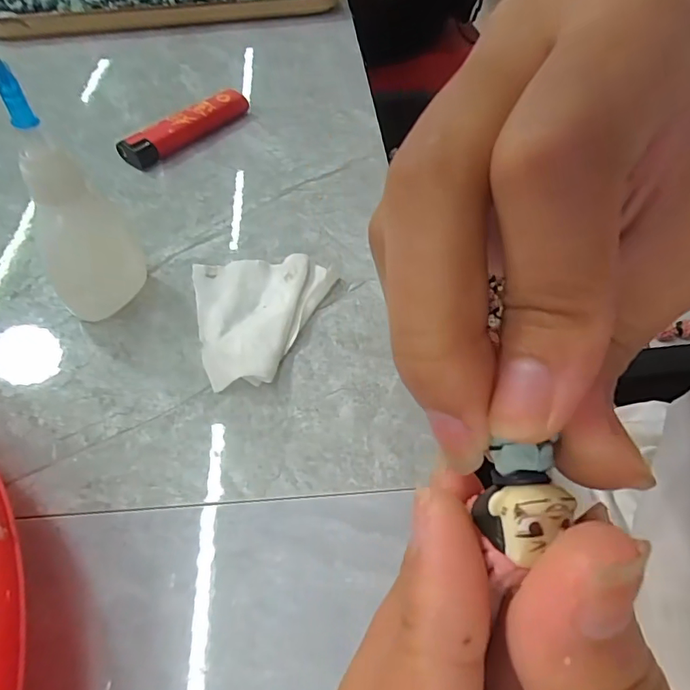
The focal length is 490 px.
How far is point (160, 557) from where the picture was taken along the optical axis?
140 millimetres

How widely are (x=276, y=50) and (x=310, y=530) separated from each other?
0.33 meters

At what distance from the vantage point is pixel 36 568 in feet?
0.44

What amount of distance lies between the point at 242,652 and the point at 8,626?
0.178 ft

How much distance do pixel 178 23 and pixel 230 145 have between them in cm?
15.8

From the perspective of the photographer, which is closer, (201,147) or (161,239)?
(161,239)

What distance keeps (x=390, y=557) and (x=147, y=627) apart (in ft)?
0.22

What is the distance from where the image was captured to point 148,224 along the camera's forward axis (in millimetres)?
225

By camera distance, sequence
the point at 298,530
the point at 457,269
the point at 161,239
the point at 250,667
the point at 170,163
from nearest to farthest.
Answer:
1. the point at 457,269
2. the point at 250,667
3. the point at 298,530
4. the point at 161,239
5. the point at 170,163

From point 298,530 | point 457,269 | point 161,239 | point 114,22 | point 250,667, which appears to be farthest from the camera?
point 114,22

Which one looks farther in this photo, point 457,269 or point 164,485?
point 164,485

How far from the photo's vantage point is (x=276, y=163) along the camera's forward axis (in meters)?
0.26

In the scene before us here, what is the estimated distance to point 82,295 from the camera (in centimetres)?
17.6

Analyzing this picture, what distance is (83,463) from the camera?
0.15 metres

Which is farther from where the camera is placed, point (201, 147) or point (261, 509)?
point (201, 147)

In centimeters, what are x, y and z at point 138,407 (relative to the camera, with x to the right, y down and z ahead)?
(-7.1, 2.2, 16.8)

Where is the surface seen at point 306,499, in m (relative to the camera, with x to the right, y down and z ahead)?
(-0.012, 0.048, 0.151)

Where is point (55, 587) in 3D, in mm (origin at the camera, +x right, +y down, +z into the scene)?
(-79, 66, 133)

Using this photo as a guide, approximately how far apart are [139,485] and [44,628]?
0.137ft

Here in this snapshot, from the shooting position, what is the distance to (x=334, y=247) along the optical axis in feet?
0.72

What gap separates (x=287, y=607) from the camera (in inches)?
5.26

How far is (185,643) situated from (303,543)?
3.9 cm

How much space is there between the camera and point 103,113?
0.28 metres
